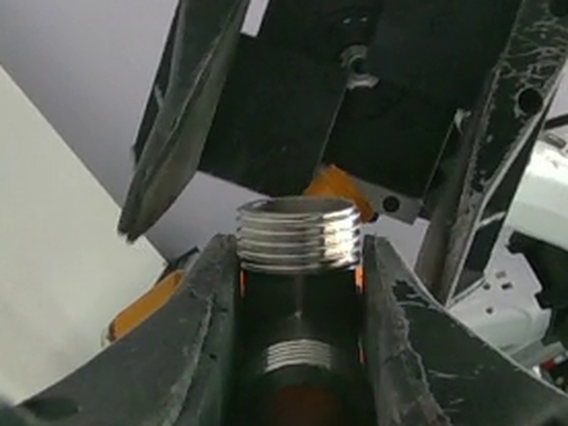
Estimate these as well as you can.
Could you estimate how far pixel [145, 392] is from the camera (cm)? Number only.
8.1

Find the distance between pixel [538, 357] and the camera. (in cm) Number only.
58.7

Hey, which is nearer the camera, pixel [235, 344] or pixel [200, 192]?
pixel [235, 344]

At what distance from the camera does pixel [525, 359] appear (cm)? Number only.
58.3

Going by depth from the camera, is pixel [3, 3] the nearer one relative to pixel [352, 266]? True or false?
False

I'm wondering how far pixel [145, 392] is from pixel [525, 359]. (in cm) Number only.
54.4

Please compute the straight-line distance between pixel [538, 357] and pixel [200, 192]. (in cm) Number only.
42.4

